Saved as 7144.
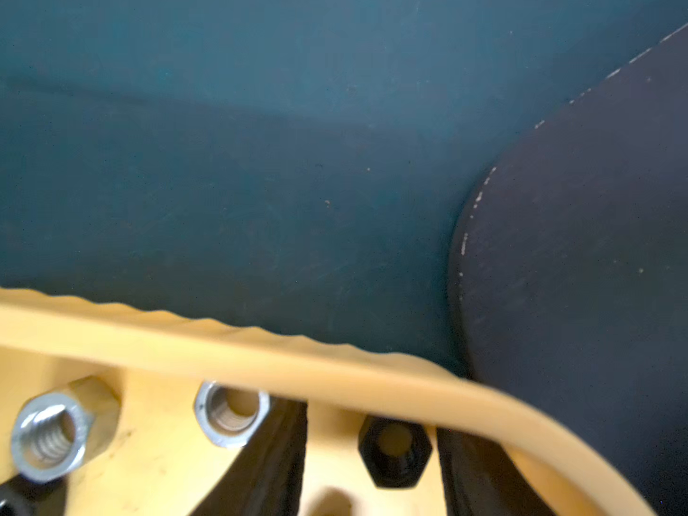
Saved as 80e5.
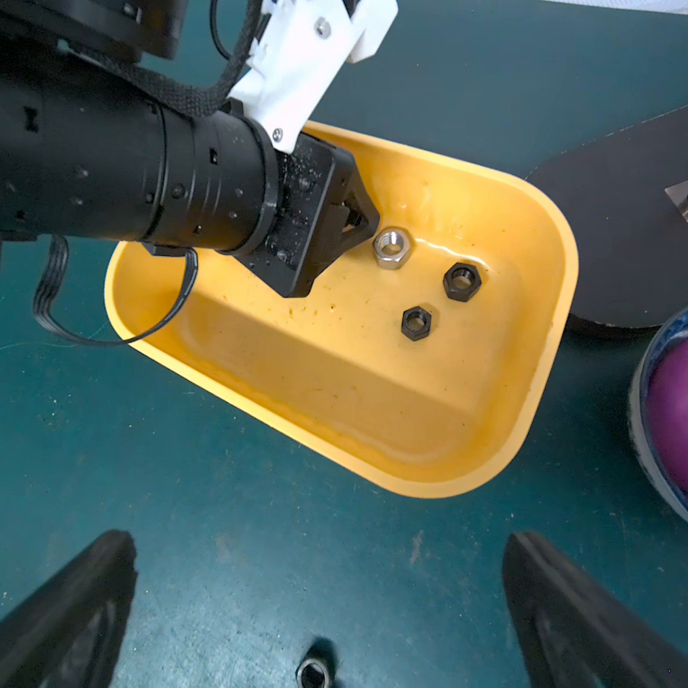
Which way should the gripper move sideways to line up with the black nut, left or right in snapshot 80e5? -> right
